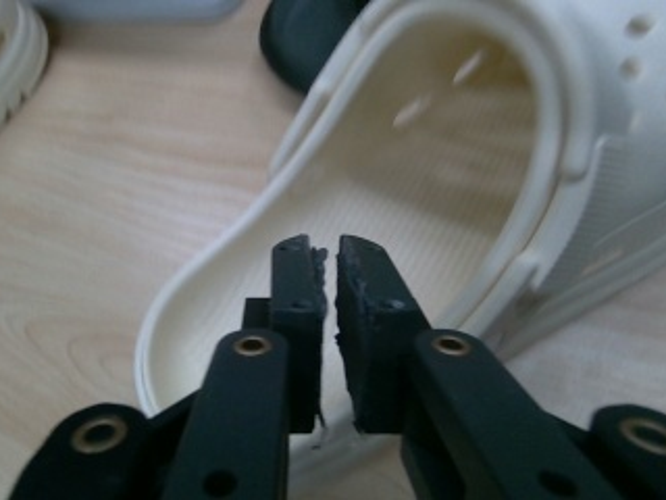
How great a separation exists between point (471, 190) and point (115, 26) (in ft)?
0.906

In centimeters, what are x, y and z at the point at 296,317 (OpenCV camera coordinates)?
(-0.7, 1.2, 7.9)

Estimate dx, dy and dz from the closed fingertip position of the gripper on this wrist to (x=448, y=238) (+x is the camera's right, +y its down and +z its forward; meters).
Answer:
(0.050, -0.011, 0.080)

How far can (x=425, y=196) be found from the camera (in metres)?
0.200

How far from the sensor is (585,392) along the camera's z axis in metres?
0.164

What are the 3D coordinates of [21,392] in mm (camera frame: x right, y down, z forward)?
(-145, 67, 196)

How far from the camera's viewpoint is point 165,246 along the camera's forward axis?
0.716 ft

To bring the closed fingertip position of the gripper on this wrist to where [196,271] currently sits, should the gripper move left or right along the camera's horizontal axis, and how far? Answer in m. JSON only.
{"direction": "left", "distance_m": 0.061}

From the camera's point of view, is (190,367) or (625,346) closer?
(625,346)

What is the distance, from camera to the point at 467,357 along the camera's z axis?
0.071 metres

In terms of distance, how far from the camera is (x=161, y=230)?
0.223m

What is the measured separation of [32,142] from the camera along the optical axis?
0.270 meters

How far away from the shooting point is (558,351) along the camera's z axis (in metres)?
0.171

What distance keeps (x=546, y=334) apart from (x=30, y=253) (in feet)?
0.825

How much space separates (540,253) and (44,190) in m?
0.260

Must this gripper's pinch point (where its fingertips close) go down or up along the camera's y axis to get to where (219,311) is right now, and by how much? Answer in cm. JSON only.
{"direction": "down", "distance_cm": 2.1}

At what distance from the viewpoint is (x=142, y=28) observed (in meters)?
0.301

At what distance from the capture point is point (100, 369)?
195 millimetres

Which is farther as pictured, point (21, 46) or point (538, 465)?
point (21, 46)

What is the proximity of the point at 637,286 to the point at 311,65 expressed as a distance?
16.9cm

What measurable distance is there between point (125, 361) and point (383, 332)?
159mm

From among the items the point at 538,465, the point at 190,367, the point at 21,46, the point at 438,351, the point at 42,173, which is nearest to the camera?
the point at 538,465

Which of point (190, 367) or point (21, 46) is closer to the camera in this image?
point (190, 367)

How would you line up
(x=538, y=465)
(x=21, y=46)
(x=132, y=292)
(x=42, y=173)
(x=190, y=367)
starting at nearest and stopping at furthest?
(x=538, y=465) → (x=190, y=367) → (x=132, y=292) → (x=42, y=173) → (x=21, y=46)

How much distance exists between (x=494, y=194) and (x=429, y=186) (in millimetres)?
26

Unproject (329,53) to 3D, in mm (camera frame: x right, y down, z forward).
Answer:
(-2, -100, 229)

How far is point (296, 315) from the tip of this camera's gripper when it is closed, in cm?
3.4
